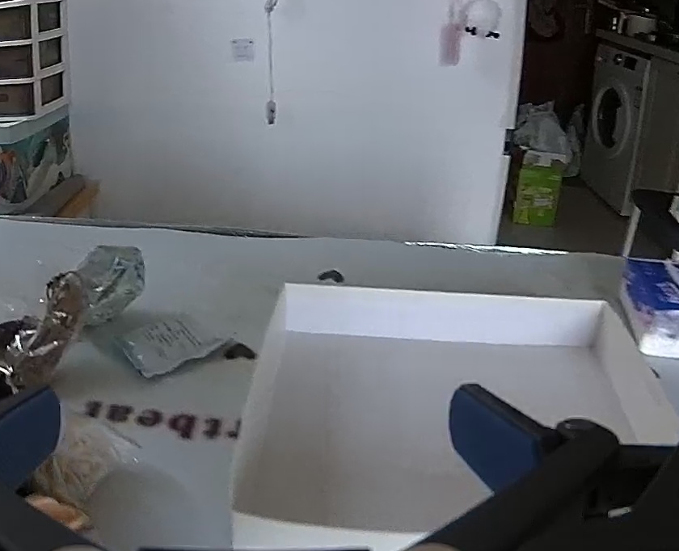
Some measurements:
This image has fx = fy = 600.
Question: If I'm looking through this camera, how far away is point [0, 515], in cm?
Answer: 5.9 cm from the camera.

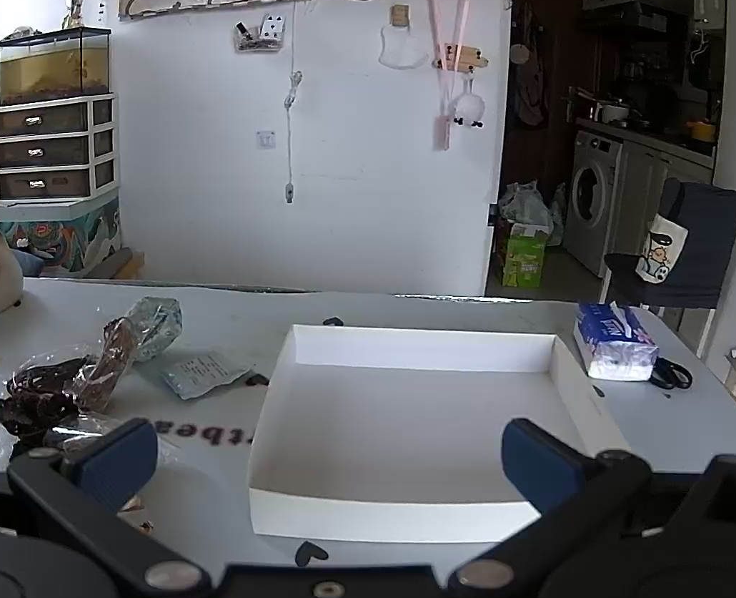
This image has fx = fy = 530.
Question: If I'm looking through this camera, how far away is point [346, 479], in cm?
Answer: 44.5 cm from the camera.

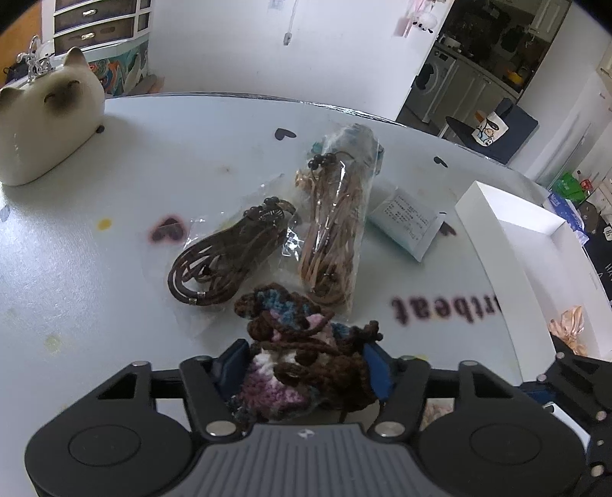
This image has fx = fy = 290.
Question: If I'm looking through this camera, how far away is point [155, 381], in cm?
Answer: 8.5 cm from the camera.

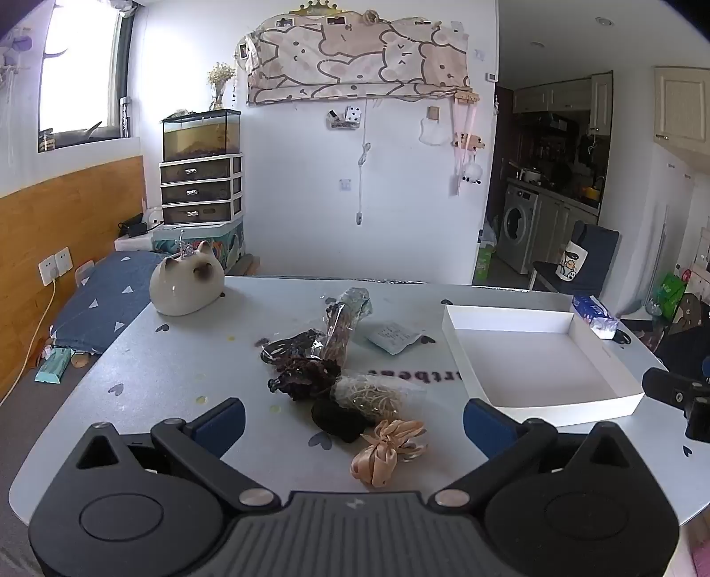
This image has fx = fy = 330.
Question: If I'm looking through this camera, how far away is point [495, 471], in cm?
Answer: 6.9 cm from the camera.

